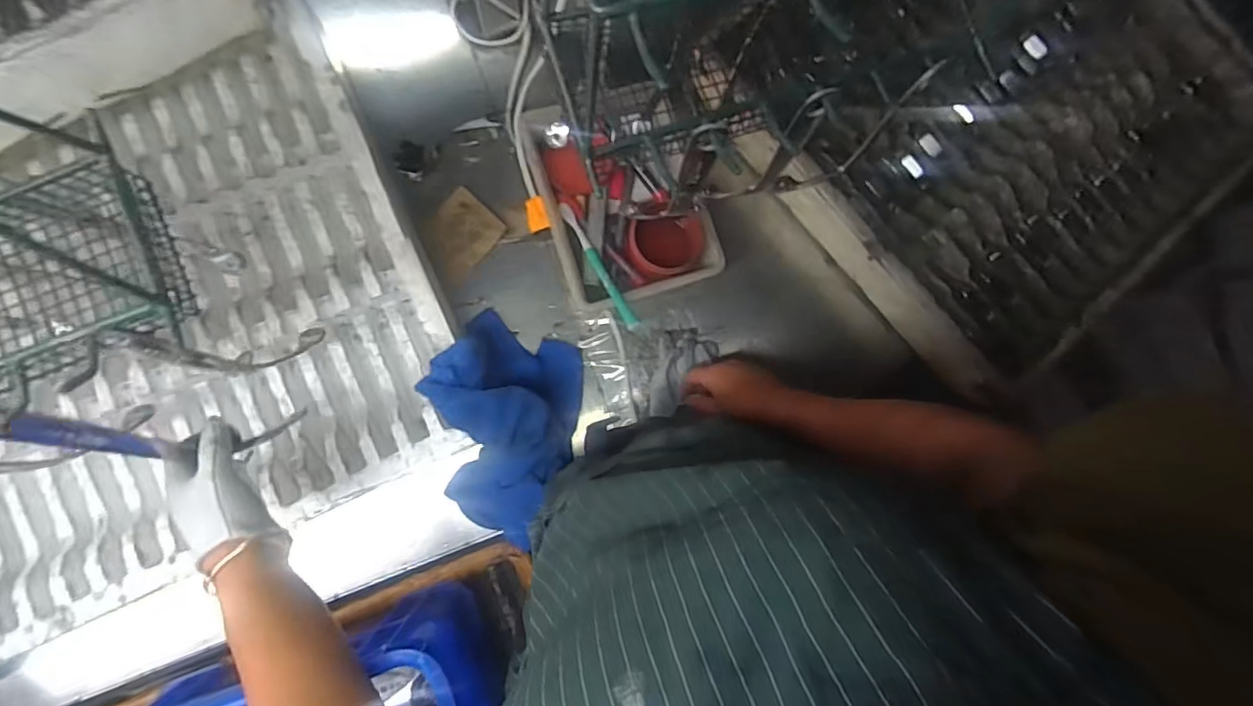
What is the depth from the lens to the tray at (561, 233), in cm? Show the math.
Opposite edges: (541, 108), (610, 307)
True size parallel to the image plane ≈ 25.2 cm
Apparent size = √((610 - 541)² + (307 - 108)²) = 211 px
Focal length ≈ 570 px
Distance from the camera = focal length · true size / apparent size = 570 · 25.2 / 211 = 68.1 cm
